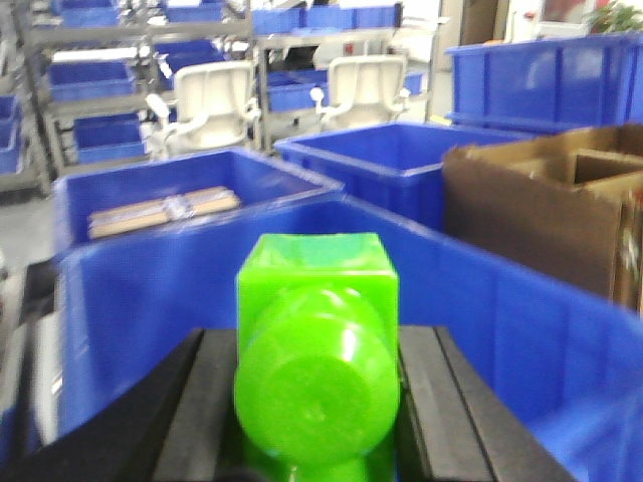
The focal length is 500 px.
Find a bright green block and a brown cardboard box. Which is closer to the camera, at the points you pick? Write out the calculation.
Bright green block: pixel (316, 302), depth ≈ 8.8 cm
Brown cardboard box: pixel (548, 211), depth ≈ 51.5 cm
Depths: 8.8 < 51.5
Closer to the camera: bright green block
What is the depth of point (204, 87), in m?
2.216
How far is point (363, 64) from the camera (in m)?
2.473
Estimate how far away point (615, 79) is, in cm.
88.4
